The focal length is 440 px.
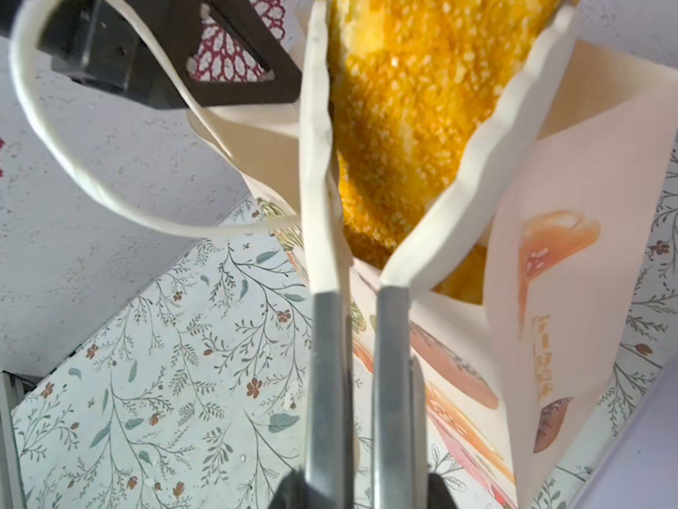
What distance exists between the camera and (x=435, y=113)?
10.9 centimetres

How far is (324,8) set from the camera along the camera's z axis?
0.115 m

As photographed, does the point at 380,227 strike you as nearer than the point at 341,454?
No

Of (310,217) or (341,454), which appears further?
(310,217)

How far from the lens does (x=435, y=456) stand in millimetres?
345

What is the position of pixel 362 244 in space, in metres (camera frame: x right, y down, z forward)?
(0.008, -0.003, 0.132)

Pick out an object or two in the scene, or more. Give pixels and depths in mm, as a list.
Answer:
- tall loaf [445,8]: 102 mm
- bag [600,211]: 147 mm

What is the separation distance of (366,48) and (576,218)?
0.089 metres

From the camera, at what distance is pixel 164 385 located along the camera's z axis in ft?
1.606

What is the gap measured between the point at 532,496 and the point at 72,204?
57.4cm

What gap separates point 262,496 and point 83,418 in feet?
0.835

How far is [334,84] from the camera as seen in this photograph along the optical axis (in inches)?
4.67

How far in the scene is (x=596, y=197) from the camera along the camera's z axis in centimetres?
14.1

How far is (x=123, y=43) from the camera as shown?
15.6cm

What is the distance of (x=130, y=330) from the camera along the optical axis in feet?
1.820

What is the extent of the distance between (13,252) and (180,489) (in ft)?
1.134

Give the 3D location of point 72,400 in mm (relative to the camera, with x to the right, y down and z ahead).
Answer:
(-309, 160, 528)

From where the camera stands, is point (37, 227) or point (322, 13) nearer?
point (322, 13)
